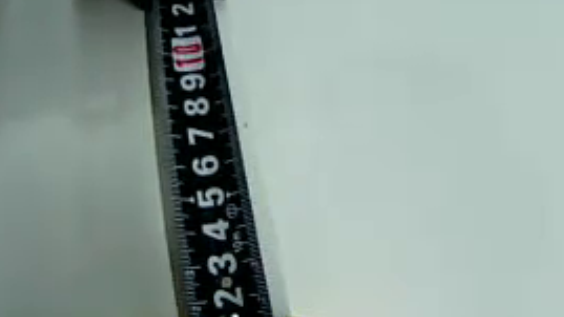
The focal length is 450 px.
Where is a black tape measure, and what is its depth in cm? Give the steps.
Location: (208, 204)
Edges: (164, 188), (245, 173)
Size in the image = sqrt((245 - 164)^2 + (188 - 173)^2) = 82 px
True size ≈ 2.4 cm
Depth = focal length * true size / size in the image = 450 * 2.4 / 82 = 13.2 cm
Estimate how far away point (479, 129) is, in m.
0.153
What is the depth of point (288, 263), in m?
0.135
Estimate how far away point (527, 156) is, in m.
0.149
